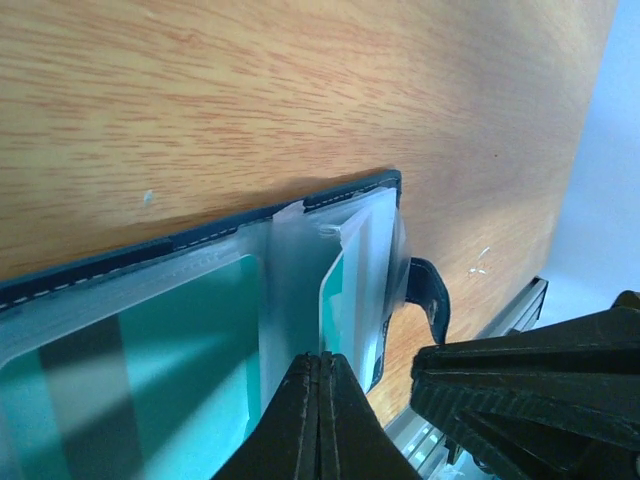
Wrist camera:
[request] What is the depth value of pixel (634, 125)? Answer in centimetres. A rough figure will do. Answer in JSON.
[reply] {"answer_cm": 53}
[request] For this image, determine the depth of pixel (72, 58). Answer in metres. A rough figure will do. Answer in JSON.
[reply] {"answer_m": 0.06}
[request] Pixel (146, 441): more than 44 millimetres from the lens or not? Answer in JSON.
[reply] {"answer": true}
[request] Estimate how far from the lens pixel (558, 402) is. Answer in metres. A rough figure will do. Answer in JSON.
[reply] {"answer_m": 0.11}
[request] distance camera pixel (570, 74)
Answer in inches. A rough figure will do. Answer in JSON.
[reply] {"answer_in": 15}
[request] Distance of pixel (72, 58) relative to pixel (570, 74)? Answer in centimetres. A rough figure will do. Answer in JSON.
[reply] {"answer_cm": 45}
